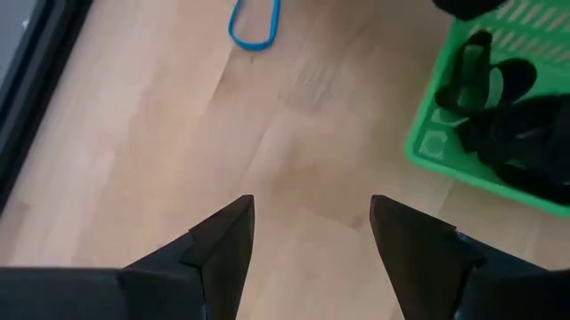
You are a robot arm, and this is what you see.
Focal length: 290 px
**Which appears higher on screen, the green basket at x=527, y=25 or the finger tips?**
In the photo, the green basket at x=527, y=25 appears higher than the finger tips.

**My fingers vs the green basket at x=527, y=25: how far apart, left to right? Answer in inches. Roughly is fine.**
About 5 inches right, I think.

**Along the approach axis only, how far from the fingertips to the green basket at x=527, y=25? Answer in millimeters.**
Something like 97 millimeters.

